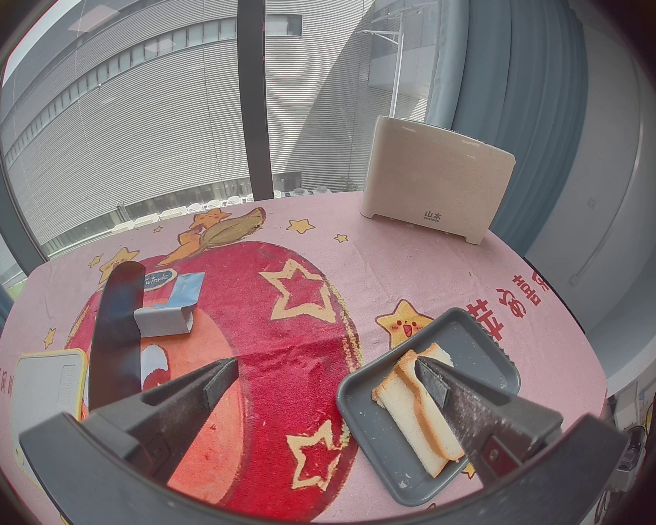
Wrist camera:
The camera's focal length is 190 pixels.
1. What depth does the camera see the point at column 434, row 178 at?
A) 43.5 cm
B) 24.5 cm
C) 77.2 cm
B)
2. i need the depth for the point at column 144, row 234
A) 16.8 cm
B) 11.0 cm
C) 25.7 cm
C)
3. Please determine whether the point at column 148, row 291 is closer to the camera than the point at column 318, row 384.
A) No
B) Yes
A)
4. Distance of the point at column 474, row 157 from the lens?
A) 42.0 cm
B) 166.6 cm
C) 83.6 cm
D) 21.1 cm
D)
